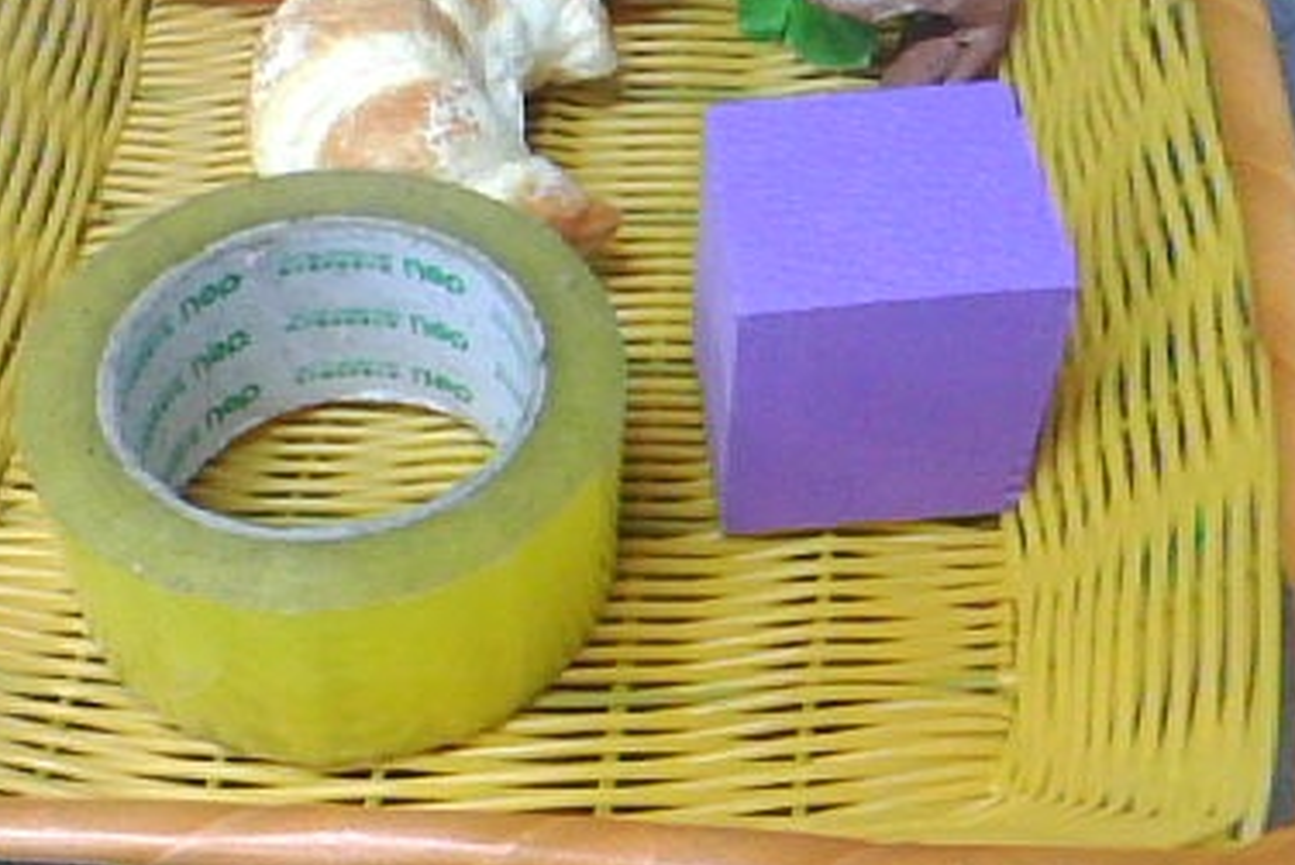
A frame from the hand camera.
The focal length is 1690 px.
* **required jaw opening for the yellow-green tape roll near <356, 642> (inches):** 4.0
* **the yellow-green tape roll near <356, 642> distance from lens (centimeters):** 28.4
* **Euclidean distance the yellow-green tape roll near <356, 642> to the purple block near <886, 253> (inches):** 4.6
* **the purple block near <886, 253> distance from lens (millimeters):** 303
